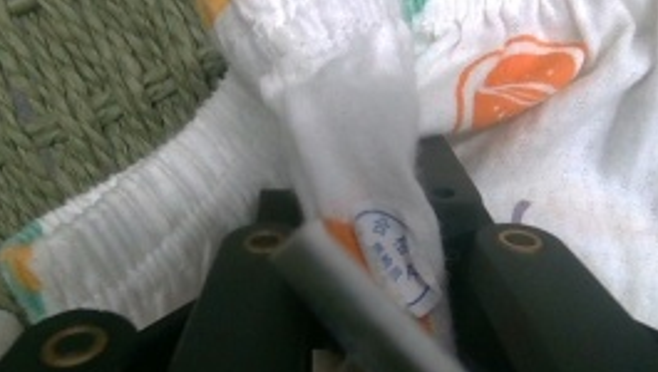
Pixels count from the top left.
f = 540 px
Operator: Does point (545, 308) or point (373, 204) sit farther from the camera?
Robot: point (373, 204)
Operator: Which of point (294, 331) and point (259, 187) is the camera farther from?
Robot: point (259, 187)
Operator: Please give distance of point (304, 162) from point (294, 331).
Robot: about 3.2 centimeters
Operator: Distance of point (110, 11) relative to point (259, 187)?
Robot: about 4.6 centimeters
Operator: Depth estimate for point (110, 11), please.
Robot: about 10.7 centimeters
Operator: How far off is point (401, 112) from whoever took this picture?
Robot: about 9.1 centimeters
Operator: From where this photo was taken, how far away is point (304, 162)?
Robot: about 8.9 centimeters
